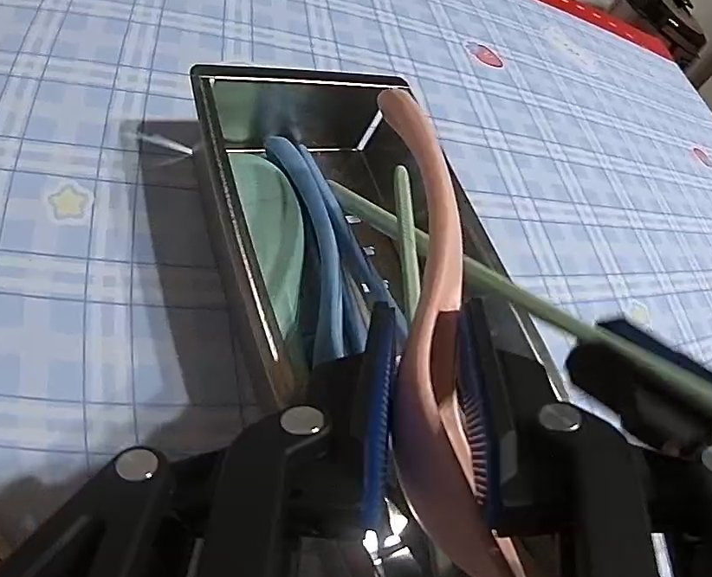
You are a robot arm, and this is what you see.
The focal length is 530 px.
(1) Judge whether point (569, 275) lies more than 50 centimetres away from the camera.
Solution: no
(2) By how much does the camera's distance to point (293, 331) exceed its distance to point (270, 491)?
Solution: 10.1 centimetres farther.
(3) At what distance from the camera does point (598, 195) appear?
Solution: The camera is 31.8 centimetres from point (598, 195).
